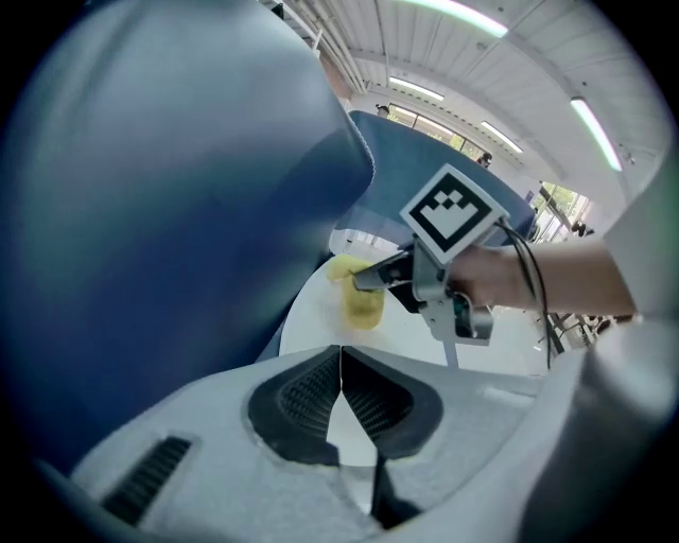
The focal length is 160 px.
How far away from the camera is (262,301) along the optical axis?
18.3 centimetres

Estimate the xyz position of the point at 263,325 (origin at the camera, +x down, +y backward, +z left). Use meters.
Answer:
(0.074, -0.198, 0.103)

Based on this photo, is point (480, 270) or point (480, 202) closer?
point (480, 202)

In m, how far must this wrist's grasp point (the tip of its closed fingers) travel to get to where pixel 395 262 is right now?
0.10

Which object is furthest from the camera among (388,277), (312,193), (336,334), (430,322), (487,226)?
(336,334)

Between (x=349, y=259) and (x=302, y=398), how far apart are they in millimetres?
201

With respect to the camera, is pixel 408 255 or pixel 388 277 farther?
pixel 388 277

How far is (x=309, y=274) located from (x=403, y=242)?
329 mm

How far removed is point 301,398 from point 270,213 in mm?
155

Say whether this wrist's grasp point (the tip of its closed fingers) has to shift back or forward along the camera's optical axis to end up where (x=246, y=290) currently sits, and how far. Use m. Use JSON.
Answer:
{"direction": "forward", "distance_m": 0.041}

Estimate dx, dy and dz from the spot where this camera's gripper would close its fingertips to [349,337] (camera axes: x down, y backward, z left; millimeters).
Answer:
(57, -138, -7)

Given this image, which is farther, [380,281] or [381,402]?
[380,281]

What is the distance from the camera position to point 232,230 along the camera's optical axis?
0.377 feet

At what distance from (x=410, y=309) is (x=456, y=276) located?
9.5 cm

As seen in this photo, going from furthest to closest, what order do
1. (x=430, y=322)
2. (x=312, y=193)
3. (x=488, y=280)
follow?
(x=312, y=193) > (x=430, y=322) > (x=488, y=280)

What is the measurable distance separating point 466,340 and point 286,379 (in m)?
0.16

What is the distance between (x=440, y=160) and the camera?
308mm

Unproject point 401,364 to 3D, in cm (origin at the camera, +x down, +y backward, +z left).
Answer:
(5.1, -7.6, -3.3)

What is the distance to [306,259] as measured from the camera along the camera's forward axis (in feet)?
0.90

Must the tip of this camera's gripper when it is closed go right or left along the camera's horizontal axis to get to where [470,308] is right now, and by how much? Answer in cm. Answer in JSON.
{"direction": "right", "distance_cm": 11.5}

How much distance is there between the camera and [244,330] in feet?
0.53

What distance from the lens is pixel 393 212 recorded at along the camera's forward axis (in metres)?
0.44

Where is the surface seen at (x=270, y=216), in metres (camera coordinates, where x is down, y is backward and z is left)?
(-0.054, -0.150, 0.071)

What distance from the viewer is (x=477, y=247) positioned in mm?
119

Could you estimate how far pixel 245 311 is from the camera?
0.513 feet

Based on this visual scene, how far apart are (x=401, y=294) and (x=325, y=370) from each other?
14.5 cm

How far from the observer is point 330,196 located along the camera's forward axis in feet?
0.86
